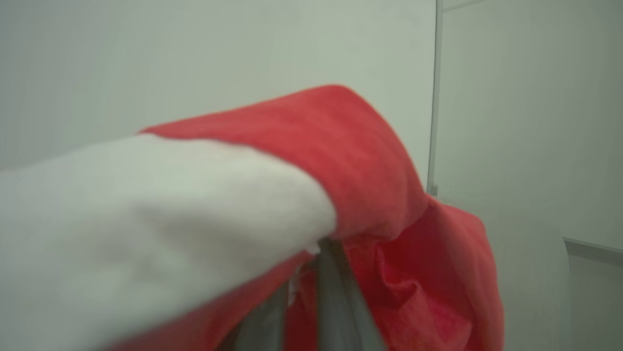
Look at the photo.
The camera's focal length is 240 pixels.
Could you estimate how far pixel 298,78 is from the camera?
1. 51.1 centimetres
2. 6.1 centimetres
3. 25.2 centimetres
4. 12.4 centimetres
1. 51.1 centimetres
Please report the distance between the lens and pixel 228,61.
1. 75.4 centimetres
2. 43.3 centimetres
2. 43.3 centimetres
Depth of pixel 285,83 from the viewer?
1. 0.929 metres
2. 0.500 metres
2. 0.500 metres
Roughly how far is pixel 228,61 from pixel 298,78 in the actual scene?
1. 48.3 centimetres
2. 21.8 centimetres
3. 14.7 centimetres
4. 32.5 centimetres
3. 14.7 centimetres
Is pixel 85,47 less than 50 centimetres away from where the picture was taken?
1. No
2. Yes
2. Yes
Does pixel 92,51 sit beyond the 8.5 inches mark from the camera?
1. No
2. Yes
2. Yes
